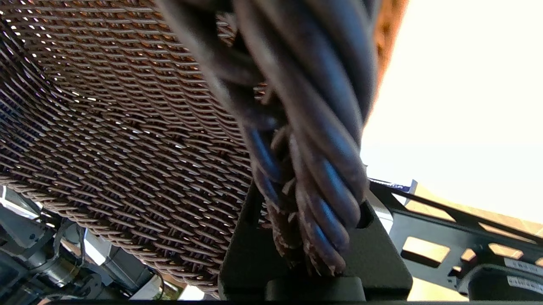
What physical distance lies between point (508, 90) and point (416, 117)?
83 mm

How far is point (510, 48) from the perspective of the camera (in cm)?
25.0

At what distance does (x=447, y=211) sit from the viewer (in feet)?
1.125

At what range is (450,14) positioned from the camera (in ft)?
0.816

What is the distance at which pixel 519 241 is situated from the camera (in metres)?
0.318

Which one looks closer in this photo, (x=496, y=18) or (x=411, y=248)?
(x=496, y=18)

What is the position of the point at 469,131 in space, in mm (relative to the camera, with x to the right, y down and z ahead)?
(217, -25, 298)

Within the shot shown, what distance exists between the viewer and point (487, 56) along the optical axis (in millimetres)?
259

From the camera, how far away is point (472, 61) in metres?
0.265

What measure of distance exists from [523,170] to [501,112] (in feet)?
0.237

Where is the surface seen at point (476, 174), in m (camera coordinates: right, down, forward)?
(0.236, 0.023, 0.314)

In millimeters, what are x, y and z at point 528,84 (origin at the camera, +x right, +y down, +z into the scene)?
(244, -66, 260)

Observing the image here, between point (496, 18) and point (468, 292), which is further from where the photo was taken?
point (468, 292)

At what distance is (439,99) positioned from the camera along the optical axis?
0.293 m

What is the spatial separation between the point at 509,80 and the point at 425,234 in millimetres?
204

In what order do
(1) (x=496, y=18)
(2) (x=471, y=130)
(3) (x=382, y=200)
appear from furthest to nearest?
1. (3) (x=382, y=200)
2. (2) (x=471, y=130)
3. (1) (x=496, y=18)

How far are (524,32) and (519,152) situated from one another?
0.124 metres

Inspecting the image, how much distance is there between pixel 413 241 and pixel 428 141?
147mm

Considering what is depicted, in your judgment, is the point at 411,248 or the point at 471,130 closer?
the point at 471,130

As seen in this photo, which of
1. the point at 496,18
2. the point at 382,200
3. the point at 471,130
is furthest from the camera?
the point at 382,200

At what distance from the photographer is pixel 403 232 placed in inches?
14.57

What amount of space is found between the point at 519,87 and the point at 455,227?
174mm

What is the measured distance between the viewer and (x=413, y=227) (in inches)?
14.08
